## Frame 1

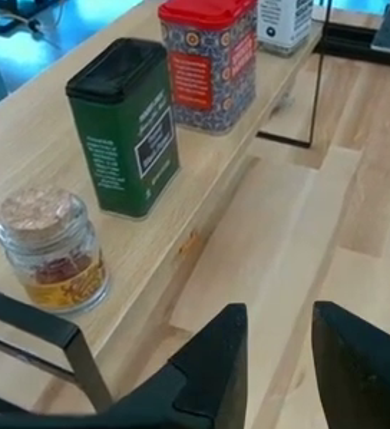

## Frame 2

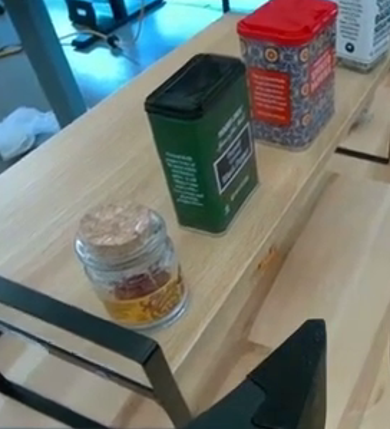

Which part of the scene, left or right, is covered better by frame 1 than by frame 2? Right
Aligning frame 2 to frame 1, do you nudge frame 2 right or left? Left
